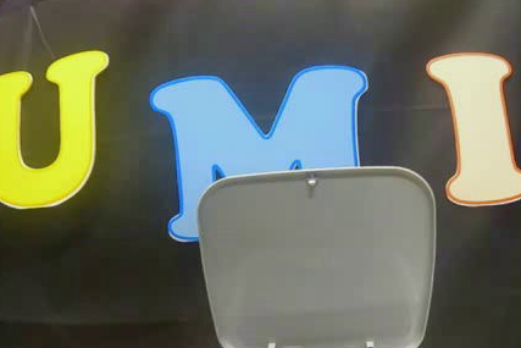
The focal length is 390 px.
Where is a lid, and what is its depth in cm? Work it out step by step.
Location: (316, 235)
Edges: (204, 273), (433, 262)
Apparent size = sqrt((433 - 204)^2 + (273 - 262)^2) = 229 px
Physical size ≈ 20.4 cm
Distance = focal length * physical size / apparent size = 390 * 20.4 / 229 = 34.7 cm
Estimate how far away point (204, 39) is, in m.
0.567
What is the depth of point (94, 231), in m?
0.622
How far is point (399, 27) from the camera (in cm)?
55.9
